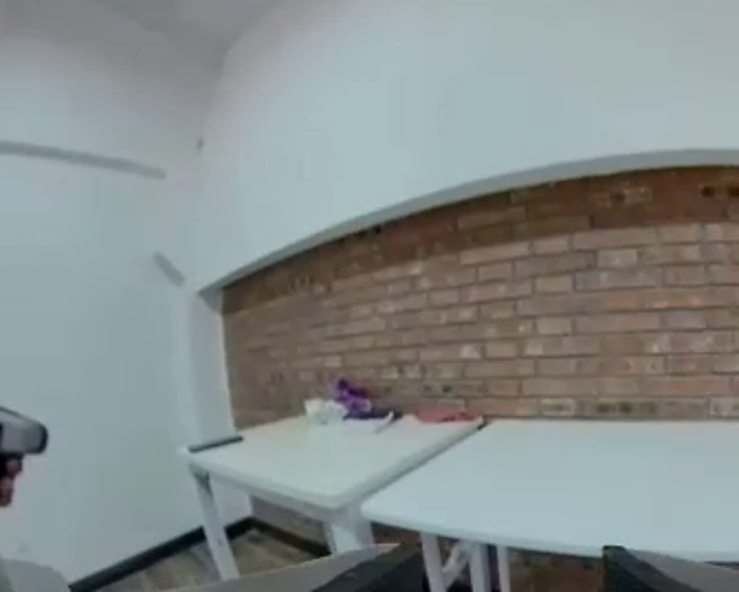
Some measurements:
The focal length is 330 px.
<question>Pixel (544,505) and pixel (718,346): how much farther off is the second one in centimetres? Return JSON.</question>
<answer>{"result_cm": 16.1}</answer>
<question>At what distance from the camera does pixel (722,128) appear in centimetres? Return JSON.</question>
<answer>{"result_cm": 47.5}</answer>
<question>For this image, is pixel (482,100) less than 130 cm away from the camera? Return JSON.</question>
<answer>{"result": true}</answer>
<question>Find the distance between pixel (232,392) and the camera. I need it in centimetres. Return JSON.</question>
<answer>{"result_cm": 199.5}</answer>
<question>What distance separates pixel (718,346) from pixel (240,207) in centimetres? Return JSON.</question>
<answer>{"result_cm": 192.9}</answer>
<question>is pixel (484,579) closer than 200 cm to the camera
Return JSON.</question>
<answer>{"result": true}</answer>
